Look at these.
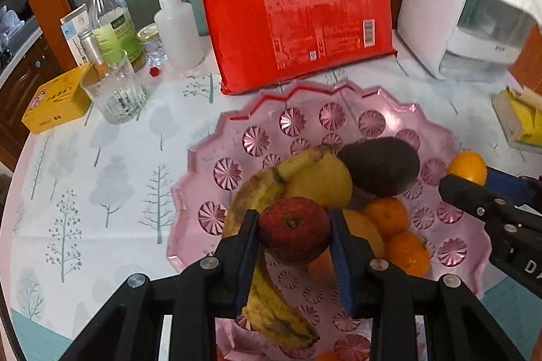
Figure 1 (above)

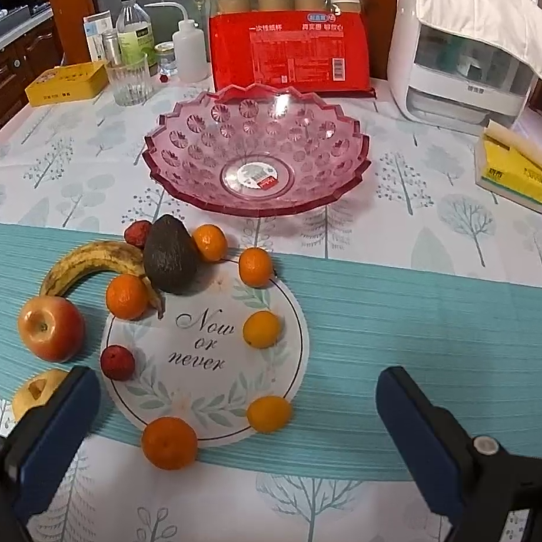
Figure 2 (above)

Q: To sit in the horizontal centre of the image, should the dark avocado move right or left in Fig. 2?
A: right
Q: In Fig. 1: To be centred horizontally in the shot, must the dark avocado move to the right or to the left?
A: left
